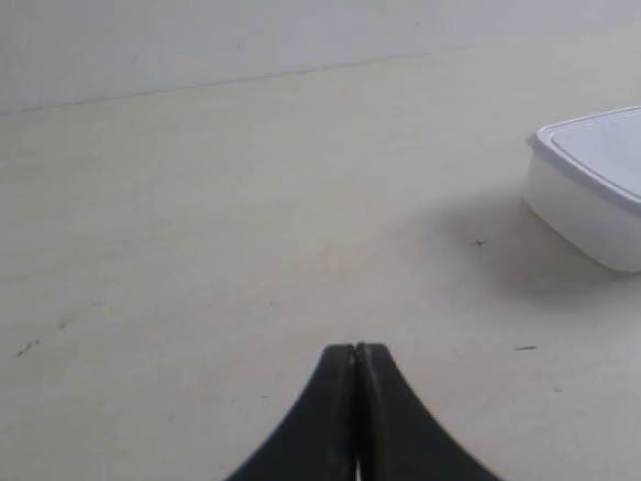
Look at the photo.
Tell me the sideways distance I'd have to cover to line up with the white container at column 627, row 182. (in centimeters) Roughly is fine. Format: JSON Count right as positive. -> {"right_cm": 19}
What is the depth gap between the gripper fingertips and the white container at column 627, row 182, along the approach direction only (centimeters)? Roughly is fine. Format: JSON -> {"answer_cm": 27}
